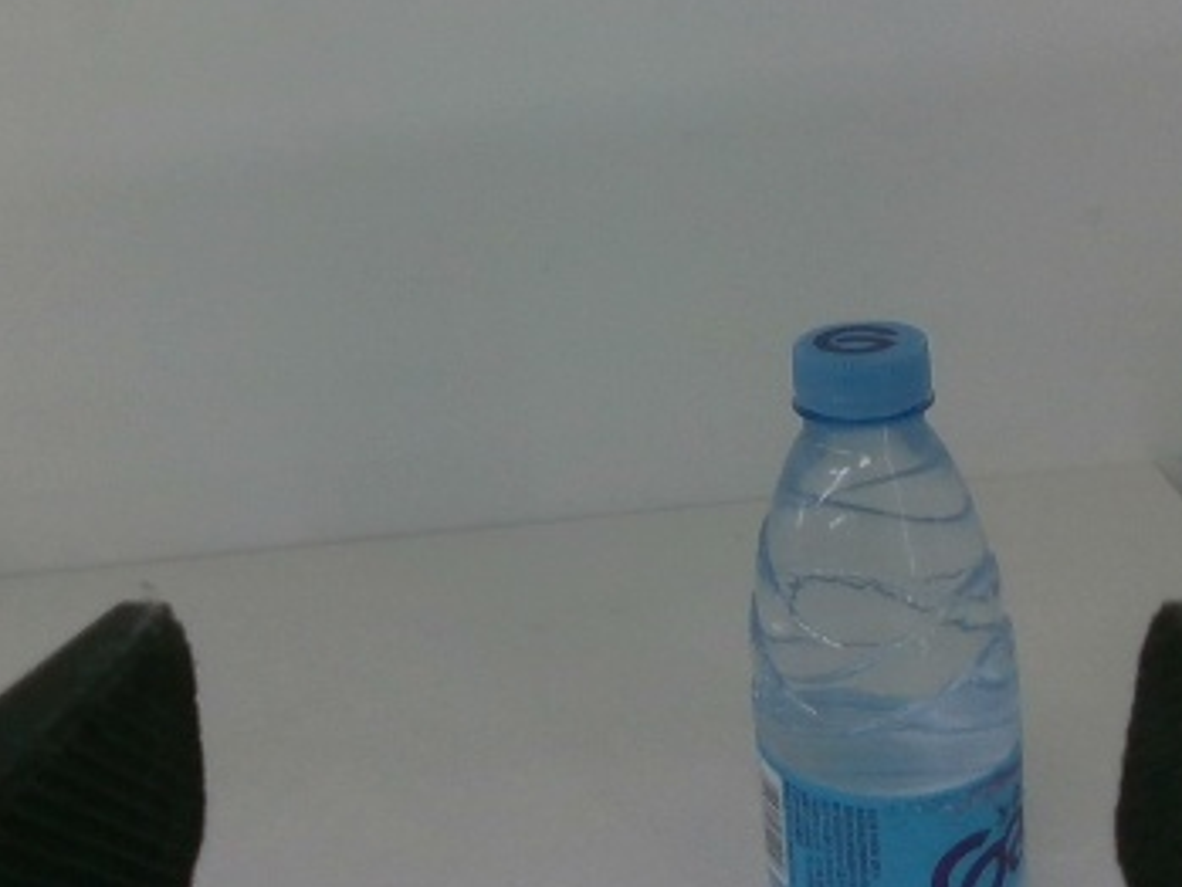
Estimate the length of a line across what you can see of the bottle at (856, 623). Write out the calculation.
True span ≈ 6.1 cm
Endpoints: (754, 627), (1008, 618)
Apparent span = sqrt((1008 - 754)^2 + (627 - 618)^2) = 254 px
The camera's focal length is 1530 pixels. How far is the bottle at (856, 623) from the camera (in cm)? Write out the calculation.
Distance from the camera = focal length * true span / apparent span = 1530 * 6.1 / 254 = 36.7 cm
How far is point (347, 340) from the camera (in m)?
0.648
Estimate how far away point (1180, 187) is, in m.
0.620
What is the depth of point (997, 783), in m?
0.364
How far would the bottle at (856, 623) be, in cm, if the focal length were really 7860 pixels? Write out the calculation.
Distance from the camera = focal length * true span / apparent span = 7860 * 6.1 / 254 = 188.8 cm
